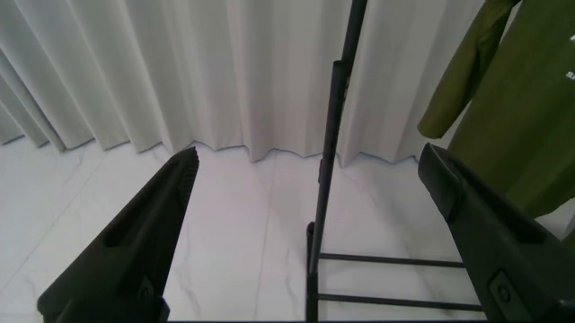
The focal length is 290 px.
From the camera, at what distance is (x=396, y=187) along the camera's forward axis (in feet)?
4.226

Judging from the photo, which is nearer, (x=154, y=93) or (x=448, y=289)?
(x=448, y=289)

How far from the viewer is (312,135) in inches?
52.29

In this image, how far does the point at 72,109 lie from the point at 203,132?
0.583 metres

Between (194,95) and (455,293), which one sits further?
(194,95)

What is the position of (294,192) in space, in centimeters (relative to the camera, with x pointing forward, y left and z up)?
(125.8, -4.2, -13.0)

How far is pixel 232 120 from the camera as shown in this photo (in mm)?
1343

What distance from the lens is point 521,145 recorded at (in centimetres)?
50.2

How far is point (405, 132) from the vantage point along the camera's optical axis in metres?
1.248

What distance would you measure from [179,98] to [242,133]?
1.047 ft

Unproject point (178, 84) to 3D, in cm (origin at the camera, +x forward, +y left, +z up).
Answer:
(123.5, 45.2, 33.1)

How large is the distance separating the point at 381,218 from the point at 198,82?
930 mm

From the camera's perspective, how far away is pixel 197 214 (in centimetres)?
116.3

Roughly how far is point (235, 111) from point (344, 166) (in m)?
0.558

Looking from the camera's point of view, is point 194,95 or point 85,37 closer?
point 85,37

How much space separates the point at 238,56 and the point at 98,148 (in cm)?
88.4

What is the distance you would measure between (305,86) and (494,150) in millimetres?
743

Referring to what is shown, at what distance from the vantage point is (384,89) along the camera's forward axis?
3.673ft

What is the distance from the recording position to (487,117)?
1.852 ft

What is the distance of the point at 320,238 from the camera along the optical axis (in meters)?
0.795

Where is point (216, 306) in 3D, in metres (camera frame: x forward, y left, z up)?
(0.910, 0.215, -0.454)
